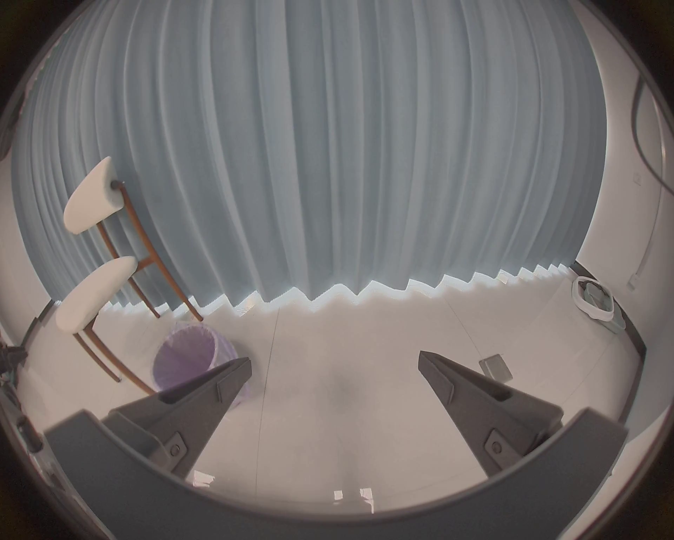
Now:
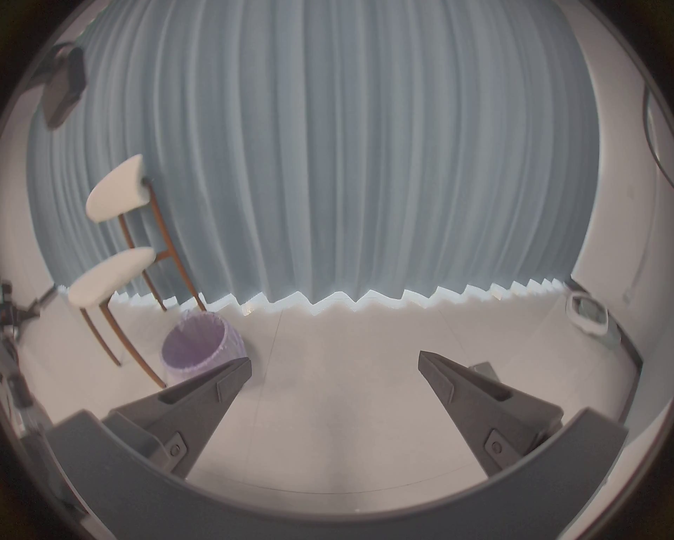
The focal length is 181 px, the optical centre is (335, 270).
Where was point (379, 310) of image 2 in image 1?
[382, 302]
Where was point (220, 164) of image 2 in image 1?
[196, 155]
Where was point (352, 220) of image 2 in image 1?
[349, 206]
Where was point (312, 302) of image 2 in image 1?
[310, 298]
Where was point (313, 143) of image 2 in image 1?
[299, 120]
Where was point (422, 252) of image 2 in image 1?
[428, 239]
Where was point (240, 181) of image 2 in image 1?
[219, 172]
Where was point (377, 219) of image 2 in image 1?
[378, 204]
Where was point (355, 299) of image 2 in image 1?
[356, 291]
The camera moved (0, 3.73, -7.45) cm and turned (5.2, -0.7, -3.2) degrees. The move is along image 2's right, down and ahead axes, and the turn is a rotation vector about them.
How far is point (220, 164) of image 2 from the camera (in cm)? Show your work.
In image 1: (196, 155)
Lens distortion: too large to triangulate
Depth ≈ 57.5 cm
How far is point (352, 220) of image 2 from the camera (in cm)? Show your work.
In image 1: (349, 206)
Lens distortion: small
Corrected for the turn = (349, 206) rotated by (-5.2, 0.7, 3.2) degrees = (354, 225)
Disparity in y = 225 - 220 = 5 px, too small to triangulate
Depth ≈ 70.3 cm
